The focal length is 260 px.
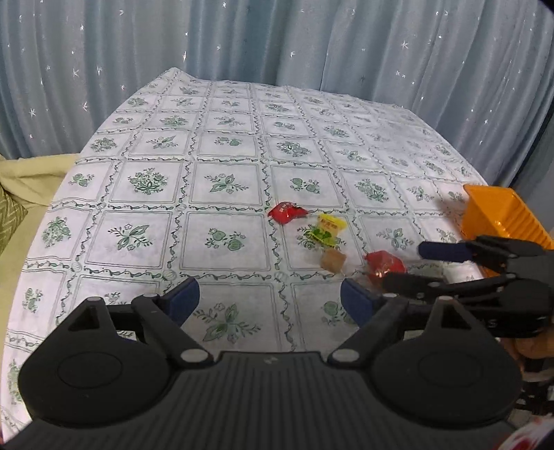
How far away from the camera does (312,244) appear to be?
264mm

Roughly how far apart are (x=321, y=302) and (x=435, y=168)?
0.406 m

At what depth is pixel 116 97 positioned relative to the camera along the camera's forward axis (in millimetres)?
612

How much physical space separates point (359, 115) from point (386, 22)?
1.246ft

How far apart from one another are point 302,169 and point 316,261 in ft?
0.492

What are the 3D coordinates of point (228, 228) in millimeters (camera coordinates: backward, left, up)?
(-262, 43, -10)

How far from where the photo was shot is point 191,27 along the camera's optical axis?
1.698 ft

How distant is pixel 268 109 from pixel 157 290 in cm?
41.1

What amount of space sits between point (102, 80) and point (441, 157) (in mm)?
923

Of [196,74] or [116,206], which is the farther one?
[196,74]

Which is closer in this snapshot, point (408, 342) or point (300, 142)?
point (408, 342)

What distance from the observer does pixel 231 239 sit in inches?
9.95

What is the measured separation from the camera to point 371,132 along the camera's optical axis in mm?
495

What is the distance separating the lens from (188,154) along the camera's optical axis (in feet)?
1.111

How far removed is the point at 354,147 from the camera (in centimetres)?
42.7

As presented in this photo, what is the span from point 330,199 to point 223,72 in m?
0.554

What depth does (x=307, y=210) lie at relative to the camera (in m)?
0.294

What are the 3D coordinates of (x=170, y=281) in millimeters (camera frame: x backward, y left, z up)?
(-209, 86, -55)

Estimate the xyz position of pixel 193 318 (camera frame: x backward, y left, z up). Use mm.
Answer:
(-190, 62, -80)

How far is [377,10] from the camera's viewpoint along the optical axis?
0.531 meters

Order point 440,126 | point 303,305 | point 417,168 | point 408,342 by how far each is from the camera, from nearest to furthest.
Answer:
point 408,342, point 303,305, point 417,168, point 440,126

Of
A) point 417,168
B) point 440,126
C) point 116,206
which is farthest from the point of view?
point 440,126
